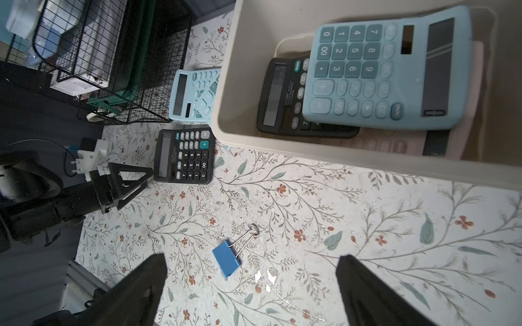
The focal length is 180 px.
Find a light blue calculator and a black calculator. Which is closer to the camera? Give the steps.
Light blue calculator: pixel (390, 70), depth ≈ 19.9 cm
Black calculator: pixel (183, 159), depth ≈ 42.6 cm
Compare the depths: 19.9 < 42.6
Answer: light blue calculator
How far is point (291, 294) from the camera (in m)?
0.293
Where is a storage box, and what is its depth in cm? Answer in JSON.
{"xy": [274, 26], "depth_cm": 28.4}
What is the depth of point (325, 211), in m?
0.289
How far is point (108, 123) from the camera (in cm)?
64.8
